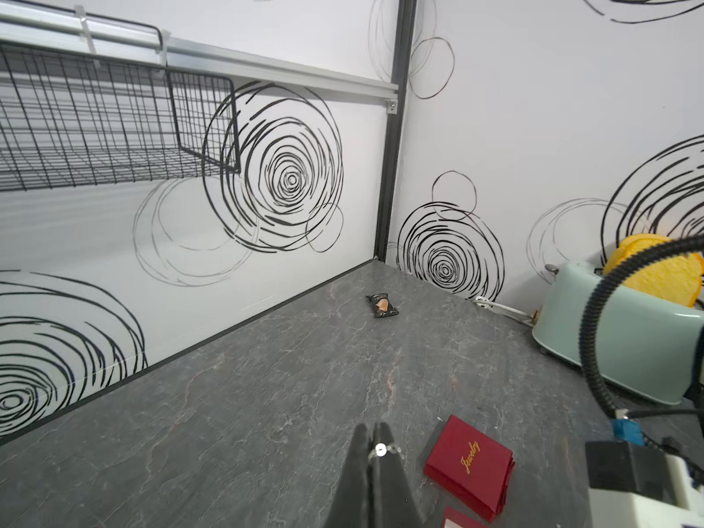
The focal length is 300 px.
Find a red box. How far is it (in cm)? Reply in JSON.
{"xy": [468, 463], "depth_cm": 36.4}
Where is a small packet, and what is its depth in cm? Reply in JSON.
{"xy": [383, 309], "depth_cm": 64.1}
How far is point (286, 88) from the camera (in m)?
0.529
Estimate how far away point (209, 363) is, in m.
0.489
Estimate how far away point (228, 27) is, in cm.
42.8
